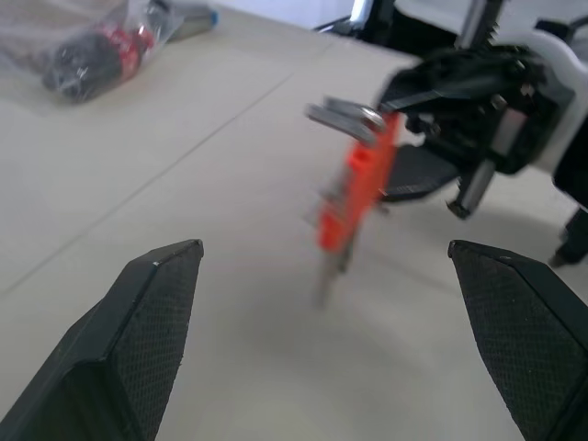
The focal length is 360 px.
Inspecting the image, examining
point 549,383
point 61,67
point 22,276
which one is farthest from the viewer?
point 61,67

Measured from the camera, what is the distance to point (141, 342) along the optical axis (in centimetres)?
6.5

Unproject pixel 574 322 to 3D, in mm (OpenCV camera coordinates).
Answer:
(47, 17, 61)

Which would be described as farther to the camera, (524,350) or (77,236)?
(77,236)

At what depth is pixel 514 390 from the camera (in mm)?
73

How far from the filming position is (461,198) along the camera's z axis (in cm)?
17.9

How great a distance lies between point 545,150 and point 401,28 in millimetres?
714

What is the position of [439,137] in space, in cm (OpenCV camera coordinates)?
(7.0, -4.1, 17.3)

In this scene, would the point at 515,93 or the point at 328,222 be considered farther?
the point at 515,93

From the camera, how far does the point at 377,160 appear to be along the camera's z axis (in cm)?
11.4

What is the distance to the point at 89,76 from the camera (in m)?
0.397

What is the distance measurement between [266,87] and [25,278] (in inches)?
14.29

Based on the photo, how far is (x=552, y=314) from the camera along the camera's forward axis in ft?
0.205

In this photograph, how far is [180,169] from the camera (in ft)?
1.103

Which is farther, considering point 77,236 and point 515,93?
point 77,236

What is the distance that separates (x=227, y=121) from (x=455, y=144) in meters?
0.294

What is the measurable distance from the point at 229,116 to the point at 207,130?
4.1 cm

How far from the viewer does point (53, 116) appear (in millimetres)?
378

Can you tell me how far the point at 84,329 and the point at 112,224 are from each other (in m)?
0.240

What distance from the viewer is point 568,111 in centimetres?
15.2

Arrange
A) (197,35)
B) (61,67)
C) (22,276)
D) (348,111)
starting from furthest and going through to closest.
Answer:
1. (197,35)
2. (61,67)
3. (22,276)
4. (348,111)

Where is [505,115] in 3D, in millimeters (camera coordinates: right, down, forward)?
(89, -46, 152)
